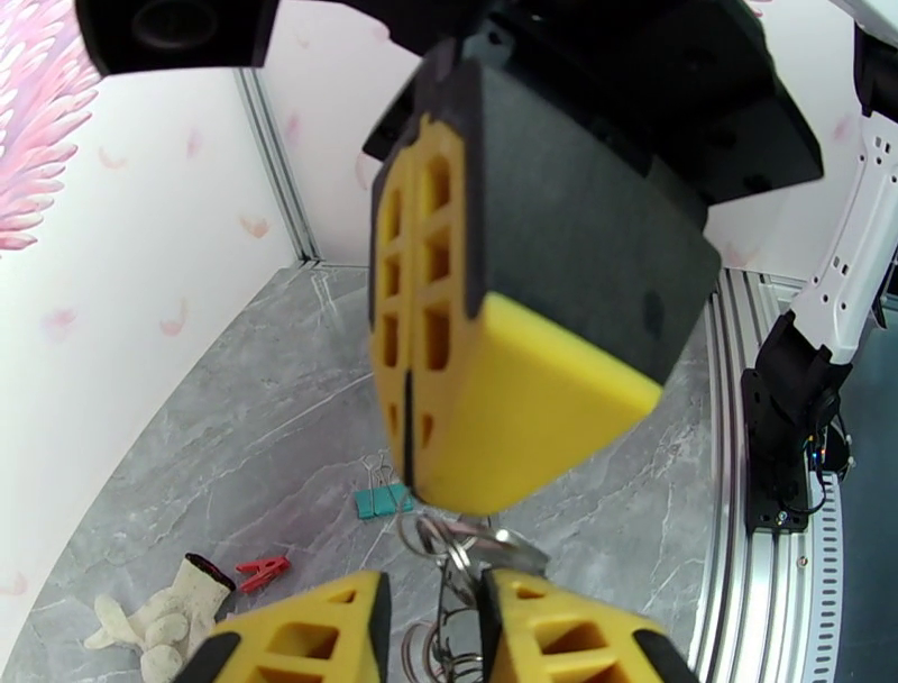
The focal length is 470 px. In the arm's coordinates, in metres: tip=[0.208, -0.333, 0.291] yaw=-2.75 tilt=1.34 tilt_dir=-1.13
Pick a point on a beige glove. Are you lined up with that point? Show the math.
Beige glove: pixel (175, 620)
Spot straight below the gripper: (450, 582)
Gap right in the picture ≈ -0.302 m
Gap up in the picture ≈ 0.046 m (measured parallel to the ground, though from here the point appears below the landing spot)
Picture right, in the arm's axes = (cos(yaw), sin(yaw)) = (cos(-2.75), sin(-2.75)) = (-0.924, -0.382)
Picture up, in the arm's axes = (-sin(yaw), cos(yaw)) = (0.382, -0.924)
Move = gap right × picture right + gap up × picture up = -0.302 × (-0.924, -0.382) + 0.046 × (0.382, -0.924) = (0.297, 0.073) m
Target = tip + move = (0.208, -0.333) + (0.297, 0.073) = (0.505, -0.260) m
Distance to move = √(0.297² + 0.073²) = 0.306 m
Lined up (within 0.02 m)? 0.306 ≥ 0.02, so no
